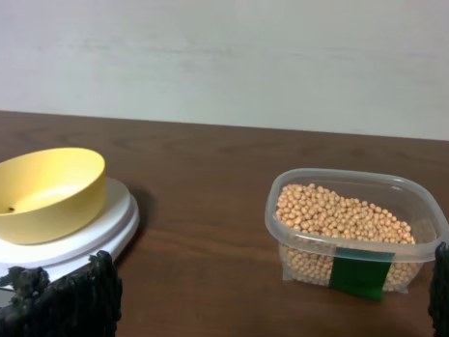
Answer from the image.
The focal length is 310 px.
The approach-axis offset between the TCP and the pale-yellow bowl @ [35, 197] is 0.21 meters.
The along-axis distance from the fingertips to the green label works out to 0.13 meters.
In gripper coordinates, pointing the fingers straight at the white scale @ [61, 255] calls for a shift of 0.18 meters to the left and 0.11 meters down.
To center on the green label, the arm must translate right.
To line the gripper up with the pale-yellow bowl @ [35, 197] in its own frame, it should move 0.24 meters to the left and 0.09 meters down.
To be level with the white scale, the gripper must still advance 0.14 meters.
